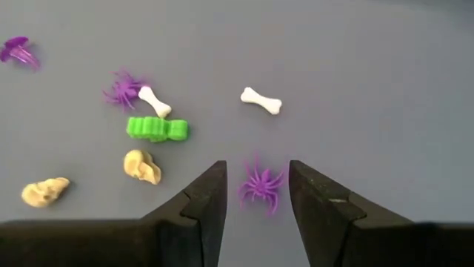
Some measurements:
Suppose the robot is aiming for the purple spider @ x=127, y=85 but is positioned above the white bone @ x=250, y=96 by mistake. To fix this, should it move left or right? left
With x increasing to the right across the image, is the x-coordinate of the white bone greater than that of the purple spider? yes
